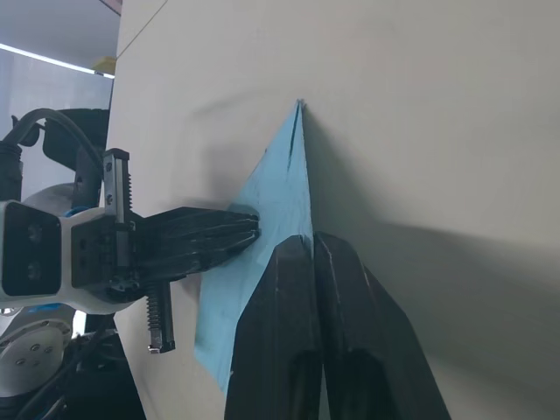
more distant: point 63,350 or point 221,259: point 63,350
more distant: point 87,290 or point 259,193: point 87,290
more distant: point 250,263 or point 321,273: point 250,263
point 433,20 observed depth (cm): 9.7
